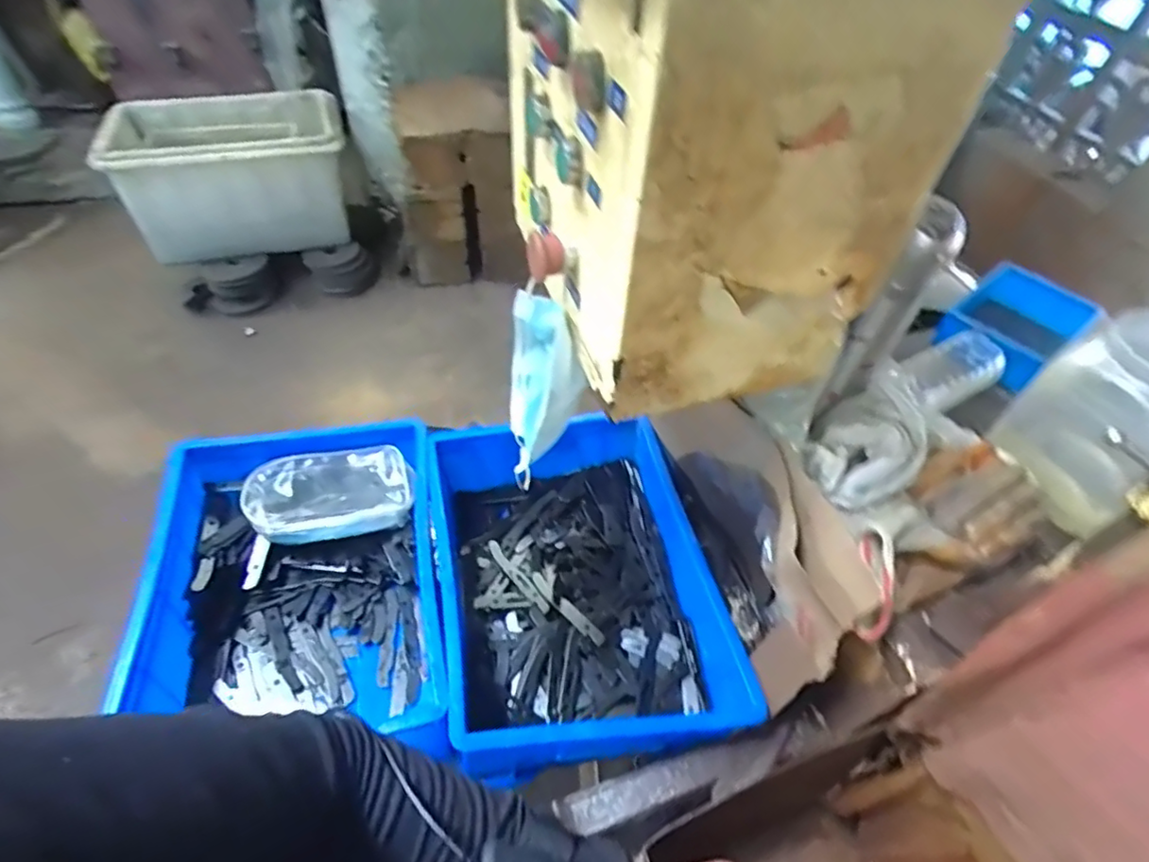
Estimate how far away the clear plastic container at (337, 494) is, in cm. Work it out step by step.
Edge pixels: (239, 505), (413, 482)
Actual size ≈ 22.5 cm
Size in the image = sqrt((413 - 239)^2 + (505 - 482)^2) = 176 px
Focal length ≈ 600 px
Depth = focal length * actual size / size in the image = 600 * 22.5 / 176 = 76.7 cm
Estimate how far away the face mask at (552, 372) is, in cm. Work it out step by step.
Edge pixels: (531, 279), (524, 490)
Actual size ≈ 19.3 cm
Size in the image = sqrt((531 - 524)^2 + (490 - 279)^2) = 211 px
Depth = focal length * actual size / size in the image = 600 * 19.3 / 211 = 54.9 cm
